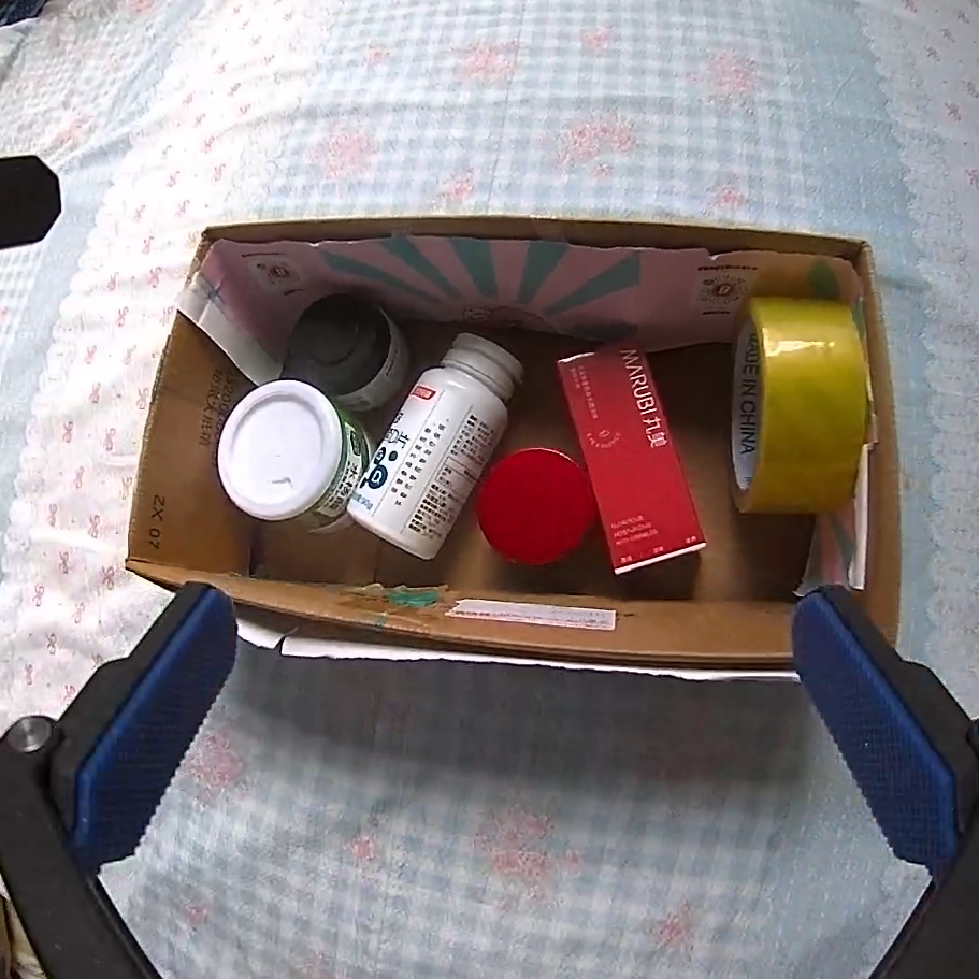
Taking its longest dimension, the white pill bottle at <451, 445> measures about 0.106 m.
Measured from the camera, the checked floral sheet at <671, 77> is 0.394 m away.
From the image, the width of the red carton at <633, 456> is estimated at 0.041 m.
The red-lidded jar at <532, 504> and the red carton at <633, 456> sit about 0.050 m from each other.
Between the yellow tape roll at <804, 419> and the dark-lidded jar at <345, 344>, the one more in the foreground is the yellow tape roll.
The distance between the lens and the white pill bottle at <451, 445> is 0.302 m.
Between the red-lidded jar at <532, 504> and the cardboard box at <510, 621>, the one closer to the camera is the cardboard box.
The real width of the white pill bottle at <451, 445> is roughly 0.049 m.
